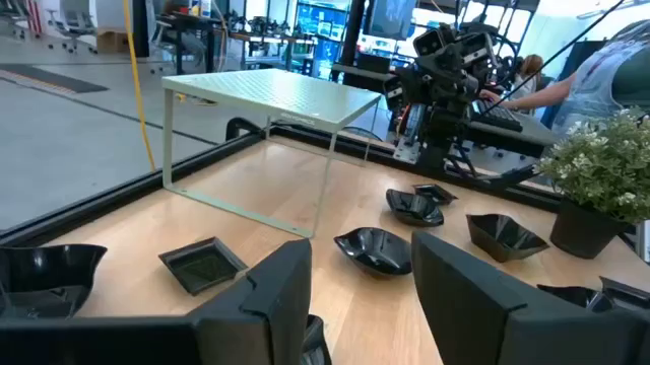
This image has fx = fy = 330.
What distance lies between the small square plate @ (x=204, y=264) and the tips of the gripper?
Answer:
Distance is 26.1 centimeters.
